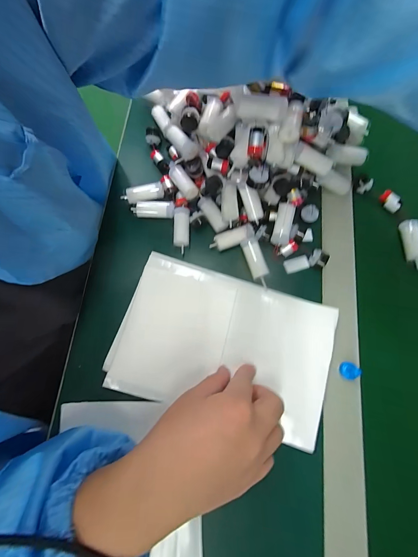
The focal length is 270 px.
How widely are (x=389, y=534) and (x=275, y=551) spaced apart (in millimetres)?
214

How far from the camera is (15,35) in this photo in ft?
0.43

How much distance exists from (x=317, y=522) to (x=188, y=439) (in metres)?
0.23

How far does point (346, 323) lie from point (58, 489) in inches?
12.39

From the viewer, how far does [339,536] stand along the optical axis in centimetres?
30.7

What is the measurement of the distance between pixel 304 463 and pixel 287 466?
0.070 ft

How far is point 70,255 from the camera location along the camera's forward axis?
0.884 ft

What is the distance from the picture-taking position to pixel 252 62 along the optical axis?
7.66 inches

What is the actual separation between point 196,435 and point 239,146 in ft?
0.90

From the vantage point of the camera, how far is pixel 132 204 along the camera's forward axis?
0.35m

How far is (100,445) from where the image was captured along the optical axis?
244mm

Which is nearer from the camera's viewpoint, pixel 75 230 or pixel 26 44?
pixel 26 44

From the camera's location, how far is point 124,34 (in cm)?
16.1

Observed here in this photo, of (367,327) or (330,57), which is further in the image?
(367,327)

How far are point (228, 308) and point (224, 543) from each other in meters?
0.25

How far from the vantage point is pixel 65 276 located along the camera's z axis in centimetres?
27.7

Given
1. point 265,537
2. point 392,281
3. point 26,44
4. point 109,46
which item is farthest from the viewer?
point 392,281

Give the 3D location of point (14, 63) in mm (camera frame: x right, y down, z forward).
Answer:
(-109, -121, 141)

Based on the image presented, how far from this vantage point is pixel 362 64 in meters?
0.17

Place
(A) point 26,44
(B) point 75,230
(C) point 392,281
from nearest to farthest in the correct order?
(A) point 26,44
(B) point 75,230
(C) point 392,281

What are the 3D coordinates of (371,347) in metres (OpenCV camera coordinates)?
(0.330, 0.139, 0.571)

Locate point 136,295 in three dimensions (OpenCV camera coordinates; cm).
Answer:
(-9.1, 2.0, 33.7)
